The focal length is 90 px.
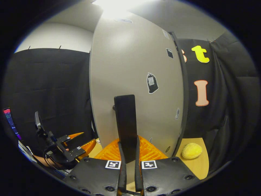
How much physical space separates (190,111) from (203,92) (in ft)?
0.360

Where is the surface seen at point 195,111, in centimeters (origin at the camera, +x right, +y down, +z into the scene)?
(27.5, 6.5, 28.8)

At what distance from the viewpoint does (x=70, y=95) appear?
0.593m

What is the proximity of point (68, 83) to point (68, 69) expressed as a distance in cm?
12.5

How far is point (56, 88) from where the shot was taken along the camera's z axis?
482 millimetres

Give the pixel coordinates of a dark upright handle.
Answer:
(125, 122)

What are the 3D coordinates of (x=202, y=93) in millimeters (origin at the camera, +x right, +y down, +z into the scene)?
(303, -25, 272)

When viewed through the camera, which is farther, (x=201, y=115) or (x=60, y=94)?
(x=60, y=94)

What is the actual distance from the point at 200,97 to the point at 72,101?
0.848m

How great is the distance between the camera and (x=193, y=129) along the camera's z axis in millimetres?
291

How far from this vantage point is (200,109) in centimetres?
27.9

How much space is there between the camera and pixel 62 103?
1.762ft

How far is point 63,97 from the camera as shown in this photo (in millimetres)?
545

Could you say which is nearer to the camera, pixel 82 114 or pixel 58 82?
pixel 58 82

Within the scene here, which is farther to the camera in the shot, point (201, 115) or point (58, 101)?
point (58, 101)

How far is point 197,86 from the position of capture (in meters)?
0.281

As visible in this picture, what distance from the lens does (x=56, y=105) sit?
1.627ft

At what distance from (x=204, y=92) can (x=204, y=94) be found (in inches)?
0.51
